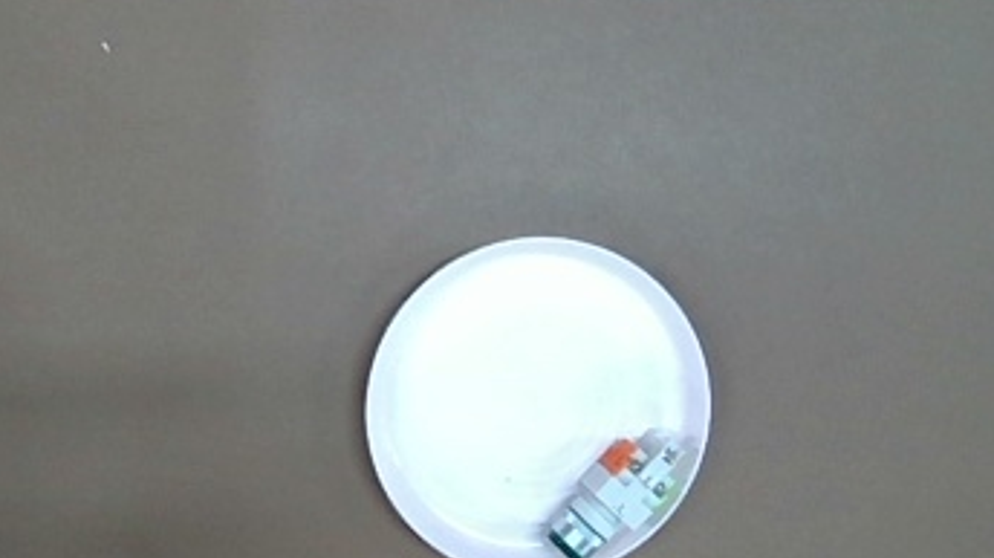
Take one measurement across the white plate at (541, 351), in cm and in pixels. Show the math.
True span ≈ 18.4 cm
Edge pixels: (368, 409), (709, 409)
Span in the image = 709 - 368 = 341 px
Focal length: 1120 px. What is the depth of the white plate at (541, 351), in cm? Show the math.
Distance from the camera = focal length · true span / span in the image = 1120 · 18.4 / 341 = 60.4 cm
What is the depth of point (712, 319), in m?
0.609
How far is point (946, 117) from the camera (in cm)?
59.9
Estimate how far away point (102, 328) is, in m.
0.604
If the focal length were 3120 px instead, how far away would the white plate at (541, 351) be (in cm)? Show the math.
Distance from the camera = focal length · true span / span in the image = 3120 · 18.4 / 341 = 168.4 cm
